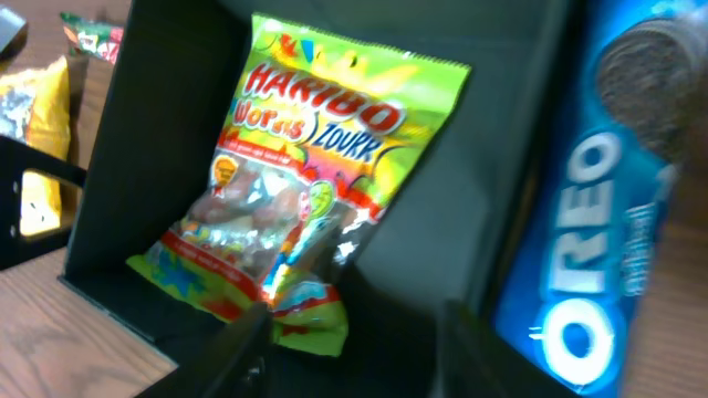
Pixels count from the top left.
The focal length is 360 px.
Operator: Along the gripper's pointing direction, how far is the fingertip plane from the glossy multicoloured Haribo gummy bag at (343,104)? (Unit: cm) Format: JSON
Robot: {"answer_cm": 12.6}
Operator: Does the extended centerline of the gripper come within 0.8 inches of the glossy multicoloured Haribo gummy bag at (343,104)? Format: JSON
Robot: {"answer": false}
